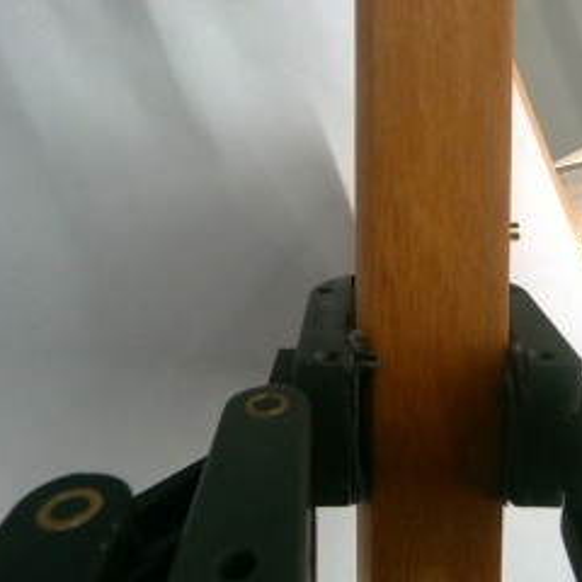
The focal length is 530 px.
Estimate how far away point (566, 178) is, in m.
2.019
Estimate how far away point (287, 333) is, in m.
0.219
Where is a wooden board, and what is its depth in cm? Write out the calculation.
Location: (432, 42)
Endpoints: (357, 290), (505, 290)
Apparent span = 505 - 357 = 148 px
Real span: about 2.4 cm
Distance = focal length * real span / apparent span = 530 * 2.4 / 148 = 8.6 cm
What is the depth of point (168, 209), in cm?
19.8
